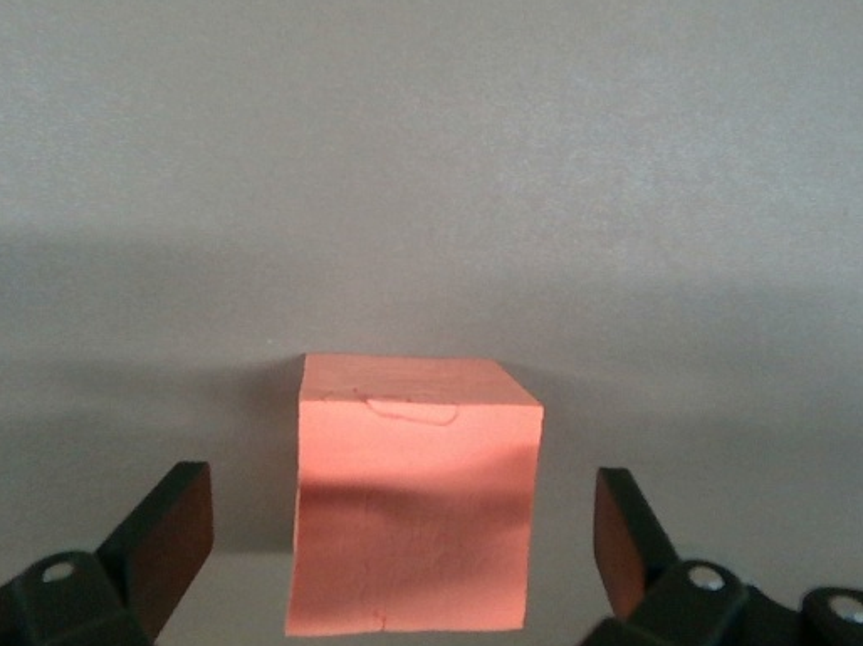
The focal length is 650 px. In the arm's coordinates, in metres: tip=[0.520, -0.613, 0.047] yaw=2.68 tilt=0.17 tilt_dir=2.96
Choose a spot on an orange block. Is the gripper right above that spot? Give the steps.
Orange block: at (415, 494)
Going straight down, the gripper lands at: (404, 504)
Error right in the image ≈ 0.002 m
Error up in the image ≈ 0.007 m
Image right, in the arm's axes = (cos(yaw), sin(yaw)) = (cos(2.68), sin(2.68)) = (-0.895, 0.445)
Image up, in the arm's axes = (-sin(yaw), cos(yaw)) = (-0.445, -0.895)
Move = error right × image right + error up × image up = 0.002 × (-0.895, 0.445) + 0.007 × (-0.445, -0.895) = (-0.005, -0.005) m
Goal = tip + move = (0.520, -0.613) + (-0.005, -0.005) = (0.515, -0.618) m
Distance to move = √((-0.005)² + (-0.005)²) = 0.007 m
Lined up (within 0.02 m)? 0.007 < 0.02, so yes
